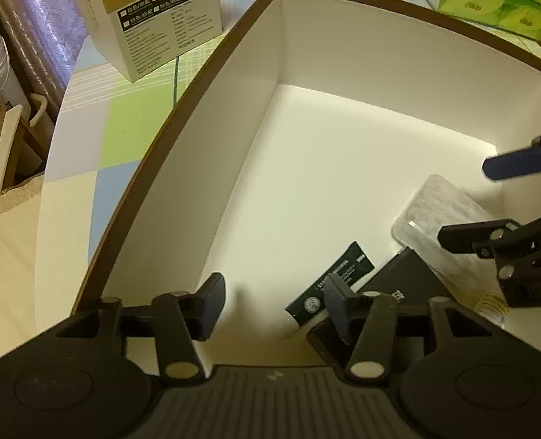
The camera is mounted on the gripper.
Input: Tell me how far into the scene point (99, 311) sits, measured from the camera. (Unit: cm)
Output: 8.4 cm.
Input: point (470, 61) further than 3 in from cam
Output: Yes.
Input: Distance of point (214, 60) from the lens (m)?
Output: 0.149 m.
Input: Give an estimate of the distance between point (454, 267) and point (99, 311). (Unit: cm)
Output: 21.3 cm.
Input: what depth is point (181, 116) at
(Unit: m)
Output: 0.135 m.
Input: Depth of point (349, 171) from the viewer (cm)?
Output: 25.2 cm.
